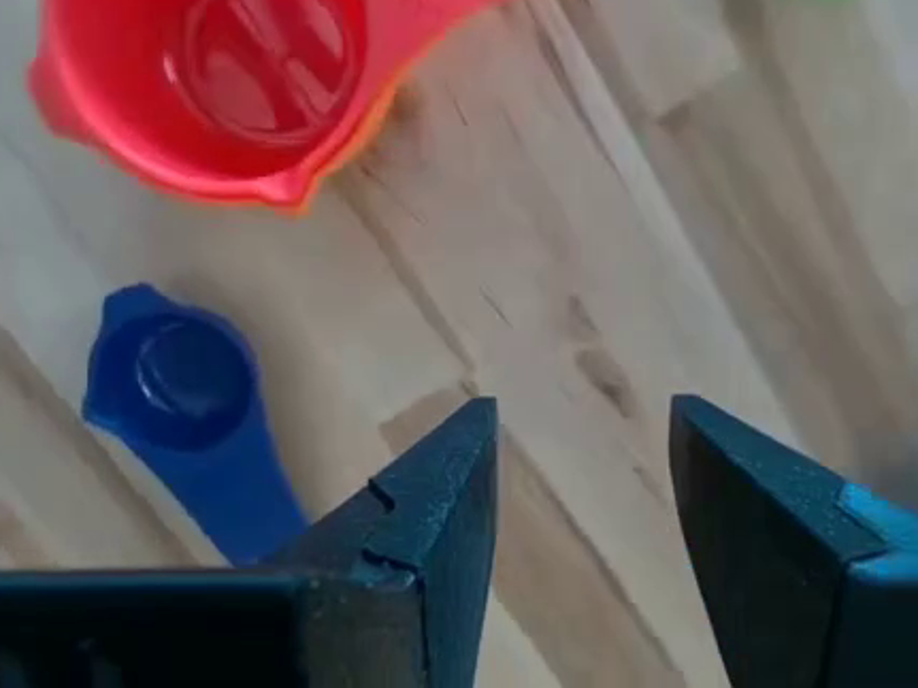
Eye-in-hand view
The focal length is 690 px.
### How far is the red cup @ x=203, y=60 from the end of the gripper fingers? Answer in a sentence.
It measures 17.8cm.

